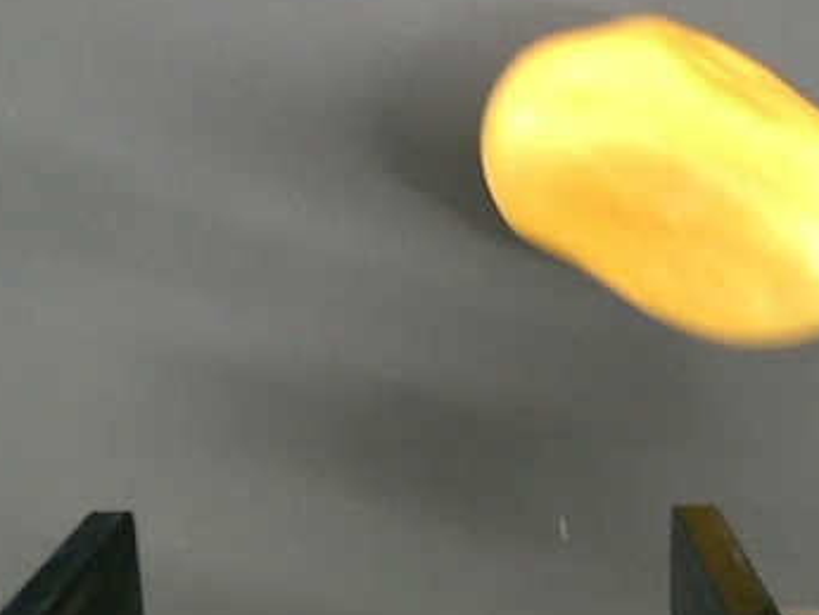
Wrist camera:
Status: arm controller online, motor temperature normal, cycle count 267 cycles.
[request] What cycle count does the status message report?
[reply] 267 cycles
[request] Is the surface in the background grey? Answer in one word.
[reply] Yes
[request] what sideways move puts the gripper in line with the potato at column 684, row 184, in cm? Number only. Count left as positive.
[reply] -5.7
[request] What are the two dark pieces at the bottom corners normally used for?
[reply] They look like gripper fingers, which are normally used for grasping and holding objects.
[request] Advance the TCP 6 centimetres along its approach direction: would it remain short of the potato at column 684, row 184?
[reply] No.
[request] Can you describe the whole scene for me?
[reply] A smooth, rounded yellow-orange object, shaped a bit like a potato, sits at the upper right and runs out of the frame. Behind it is a plain grey surface with soft shadows and a few small pale marks. Two dark gripper fingertips poke in at the bottom left and bottom right.
